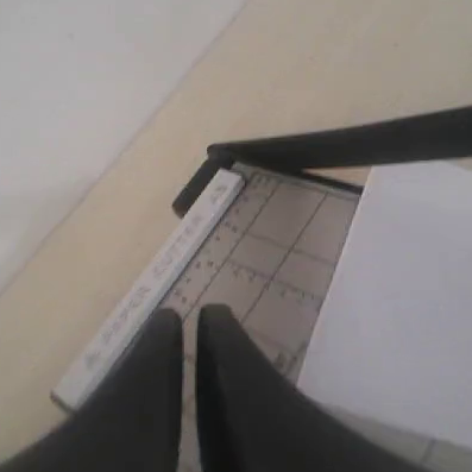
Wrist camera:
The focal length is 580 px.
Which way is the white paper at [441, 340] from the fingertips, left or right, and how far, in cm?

Right by 10.7 cm

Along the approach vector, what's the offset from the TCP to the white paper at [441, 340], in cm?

11.7 cm

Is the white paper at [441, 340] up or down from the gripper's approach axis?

Down

